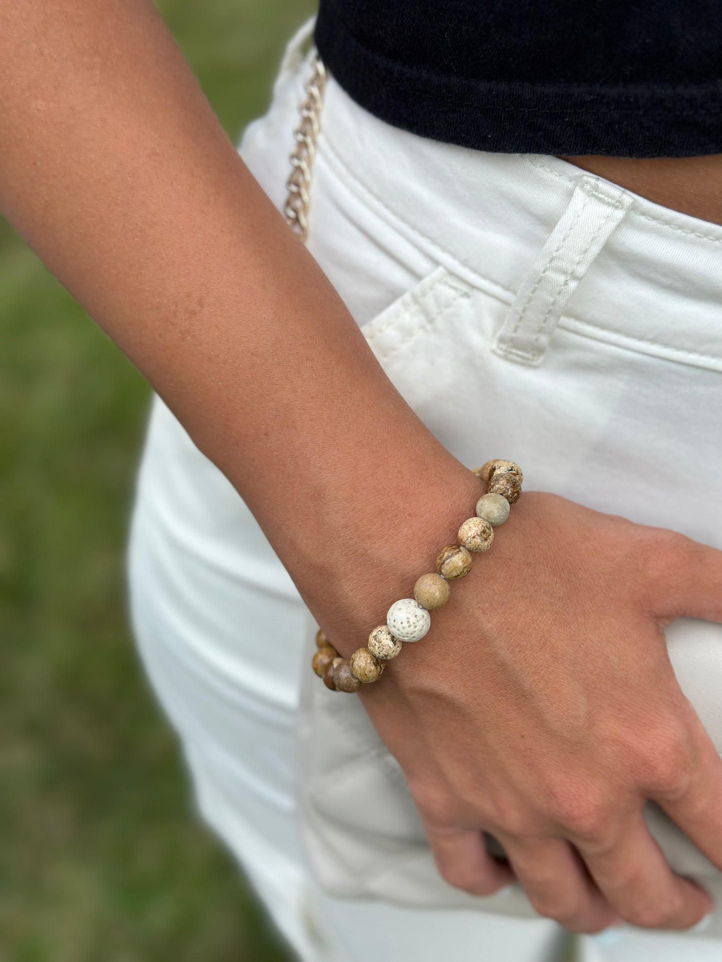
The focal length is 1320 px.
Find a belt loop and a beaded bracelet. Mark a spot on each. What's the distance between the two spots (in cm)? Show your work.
Belt loop: at (560, 269), depth ≈ 34.5 cm
Beaded bracelet: at (425, 588), depth ≈ 33.8 cm
Offset across the image ≈ 9.0 cm
Depth offset = 34.5 - 33.8 = 0.7 cm
Straight-line distance = √(offset across the image² + depth offset²) = √(9.0² + 0.7²) = 9.0 cm
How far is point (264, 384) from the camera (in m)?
0.345
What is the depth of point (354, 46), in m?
0.366
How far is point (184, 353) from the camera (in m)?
0.346
